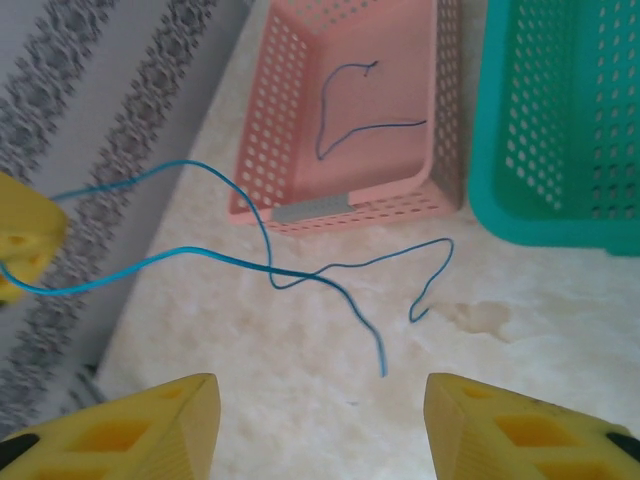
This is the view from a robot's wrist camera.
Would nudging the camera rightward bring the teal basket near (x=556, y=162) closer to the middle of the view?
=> yes
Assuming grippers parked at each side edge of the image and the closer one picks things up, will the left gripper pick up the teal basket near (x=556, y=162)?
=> no
